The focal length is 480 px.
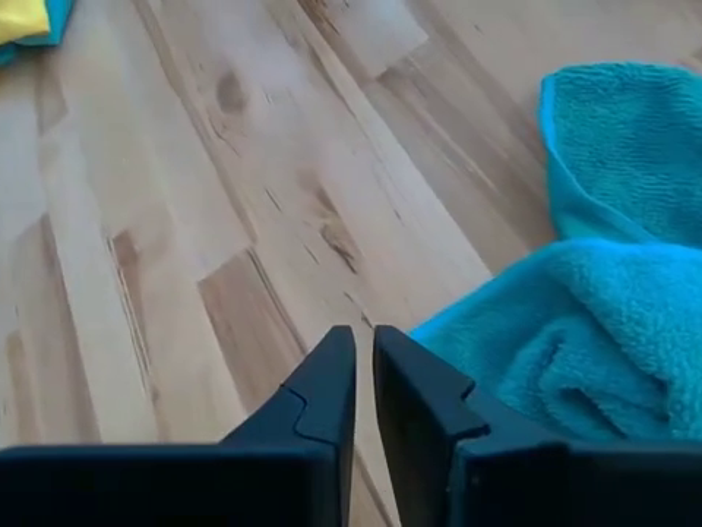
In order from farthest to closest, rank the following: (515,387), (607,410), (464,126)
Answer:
1. (464,126)
2. (515,387)
3. (607,410)

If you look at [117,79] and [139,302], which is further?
[117,79]

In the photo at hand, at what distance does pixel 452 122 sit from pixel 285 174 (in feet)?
0.30

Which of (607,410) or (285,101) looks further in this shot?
(285,101)

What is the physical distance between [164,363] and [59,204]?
6.18 inches

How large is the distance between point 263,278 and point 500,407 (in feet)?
0.63

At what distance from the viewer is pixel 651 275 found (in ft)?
0.53

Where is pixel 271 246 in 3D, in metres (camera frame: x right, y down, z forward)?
(-0.043, -0.009, 0.252)

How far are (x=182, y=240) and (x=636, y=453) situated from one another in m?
0.27

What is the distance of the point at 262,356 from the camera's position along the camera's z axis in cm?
23.6

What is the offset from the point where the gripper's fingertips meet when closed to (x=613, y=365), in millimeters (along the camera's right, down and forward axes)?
(81, 14, 48)

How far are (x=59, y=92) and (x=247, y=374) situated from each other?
28.6 centimetres

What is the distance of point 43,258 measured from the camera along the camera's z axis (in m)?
0.31

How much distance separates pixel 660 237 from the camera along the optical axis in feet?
0.62

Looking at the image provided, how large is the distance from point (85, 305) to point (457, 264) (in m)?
0.23

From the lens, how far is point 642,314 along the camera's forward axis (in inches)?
6.08

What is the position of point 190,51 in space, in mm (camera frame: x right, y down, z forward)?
(-109, -144, 317)

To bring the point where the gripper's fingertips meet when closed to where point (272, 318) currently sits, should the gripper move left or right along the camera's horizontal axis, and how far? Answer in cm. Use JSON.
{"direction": "left", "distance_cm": 4.4}

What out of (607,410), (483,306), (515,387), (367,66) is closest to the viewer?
(607,410)

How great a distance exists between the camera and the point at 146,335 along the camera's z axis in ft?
0.87

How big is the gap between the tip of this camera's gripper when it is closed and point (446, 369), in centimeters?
3.0

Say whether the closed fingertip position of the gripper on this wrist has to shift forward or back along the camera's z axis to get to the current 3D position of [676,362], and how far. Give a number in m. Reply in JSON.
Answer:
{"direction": "forward", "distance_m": 0.035}

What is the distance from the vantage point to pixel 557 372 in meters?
0.17

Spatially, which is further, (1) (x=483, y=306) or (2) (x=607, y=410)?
(1) (x=483, y=306)

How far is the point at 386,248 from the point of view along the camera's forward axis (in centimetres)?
23.0

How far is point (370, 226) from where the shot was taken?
23.6cm

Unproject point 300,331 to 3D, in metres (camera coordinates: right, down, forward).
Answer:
(-0.025, 0.033, 0.233)
